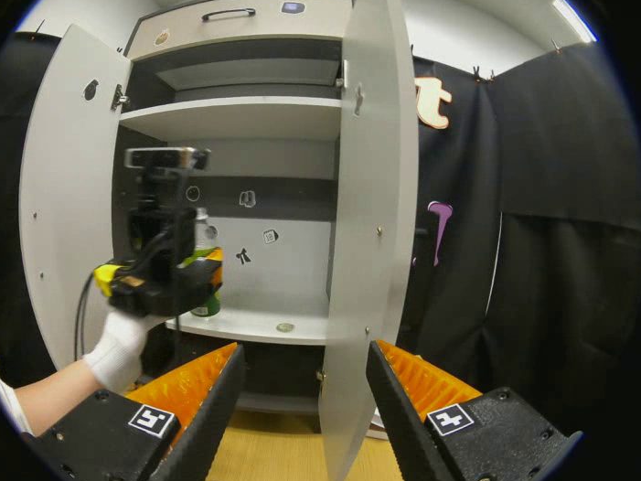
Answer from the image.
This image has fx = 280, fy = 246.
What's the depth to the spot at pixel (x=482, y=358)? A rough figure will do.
41 inches

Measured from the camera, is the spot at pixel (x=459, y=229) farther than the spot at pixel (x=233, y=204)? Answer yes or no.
yes

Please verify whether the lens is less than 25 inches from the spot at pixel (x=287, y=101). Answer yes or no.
yes

